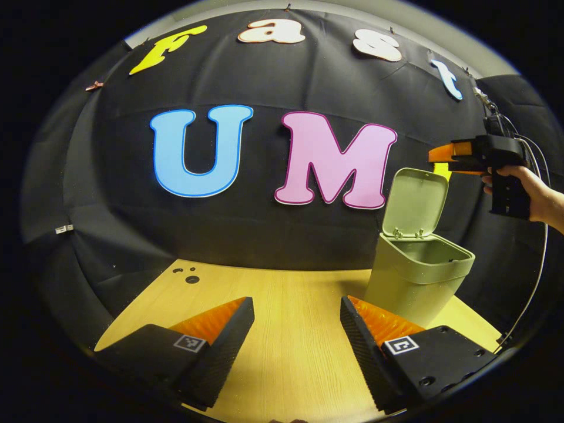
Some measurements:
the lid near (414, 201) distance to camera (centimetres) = 40
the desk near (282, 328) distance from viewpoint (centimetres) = 39
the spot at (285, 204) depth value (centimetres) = 55
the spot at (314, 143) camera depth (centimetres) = 48
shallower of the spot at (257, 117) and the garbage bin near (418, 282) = garbage bin near (418, 282)
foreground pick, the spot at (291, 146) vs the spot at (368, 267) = spot at (291, 146)
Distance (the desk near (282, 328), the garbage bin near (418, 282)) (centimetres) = 35
